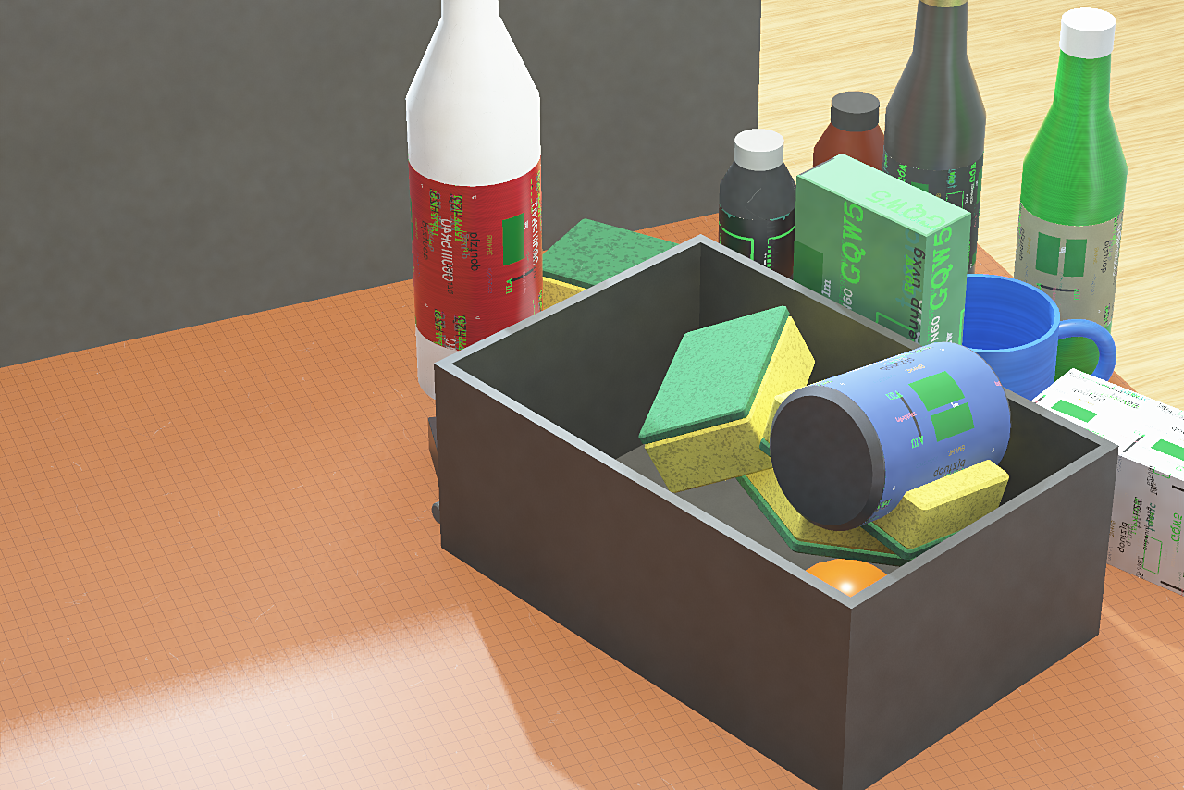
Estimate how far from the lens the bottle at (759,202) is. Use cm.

The bottle at (759,202) has a depth from the camera of 184 centimetres.

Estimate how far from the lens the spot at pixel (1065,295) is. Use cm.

The spot at pixel (1065,295) has a depth from the camera of 176 centimetres.

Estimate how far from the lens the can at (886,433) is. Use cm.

The can at (886,433) has a depth from the camera of 147 centimetres.

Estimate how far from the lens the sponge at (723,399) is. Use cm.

The sponge at (723,399) has a depth from the camera of 157 centimetres.

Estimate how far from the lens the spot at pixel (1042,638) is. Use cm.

The spot at pixel (1042,638) has a depth from the camera of 156 centimetres.

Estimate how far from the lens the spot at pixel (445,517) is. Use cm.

The spot at pixel (445,517) has a depth from the camera of 165 centimetres.

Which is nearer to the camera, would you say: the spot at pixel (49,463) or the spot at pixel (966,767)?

From the camera's viewpoint, the closer of the spot at pixel (49,463) and the spot at pixel (966,767) is the spot at pixel (966,767).

